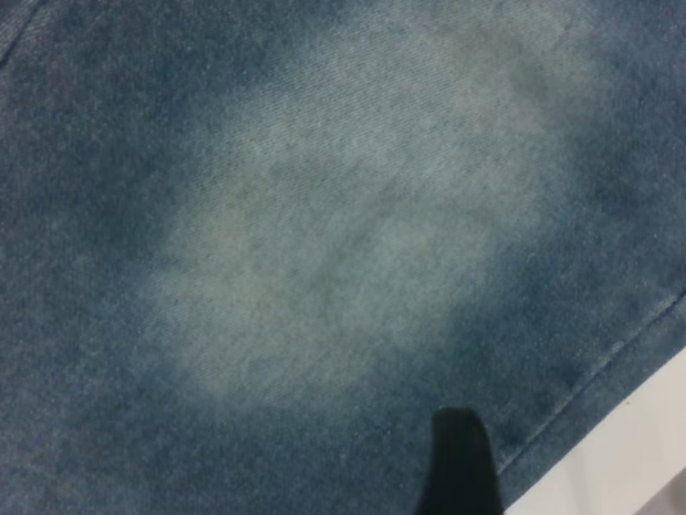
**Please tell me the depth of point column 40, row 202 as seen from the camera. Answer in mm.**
223 millimetres

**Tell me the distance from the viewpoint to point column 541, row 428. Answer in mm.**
248 millimetres

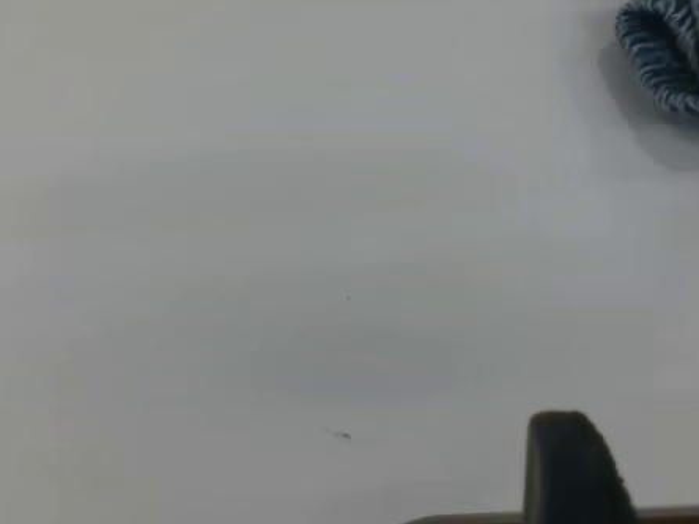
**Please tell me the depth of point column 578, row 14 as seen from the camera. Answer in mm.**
526 millimetres

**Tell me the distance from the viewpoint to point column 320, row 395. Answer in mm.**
416 millimetres

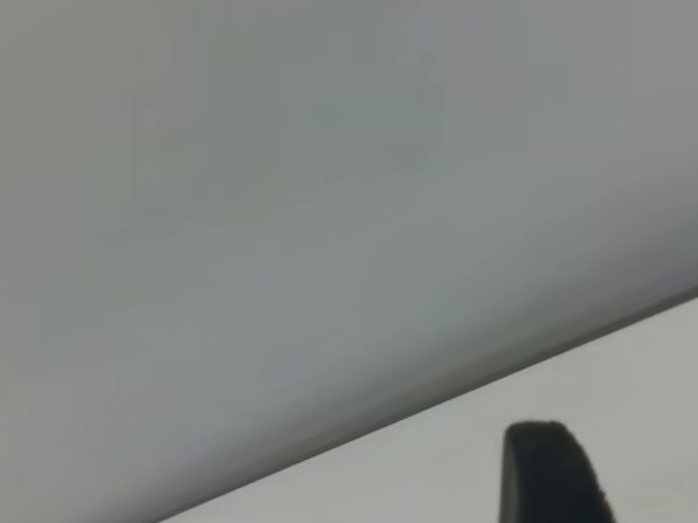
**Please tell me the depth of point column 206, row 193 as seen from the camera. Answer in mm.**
416 millimetres

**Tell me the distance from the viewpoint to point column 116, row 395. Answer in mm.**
496 millimetres

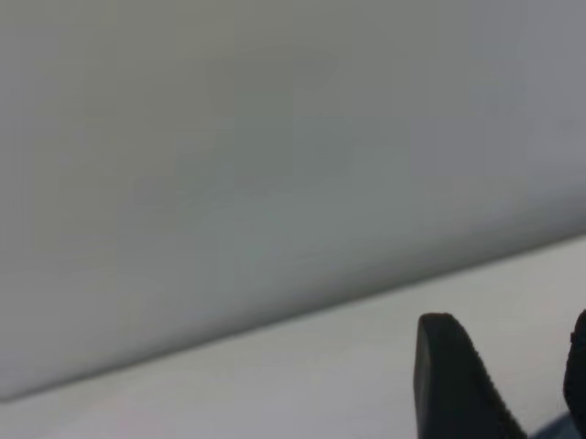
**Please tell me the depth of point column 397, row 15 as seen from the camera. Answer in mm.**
412 millimetres

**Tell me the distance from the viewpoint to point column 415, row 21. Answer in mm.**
418 millimetres

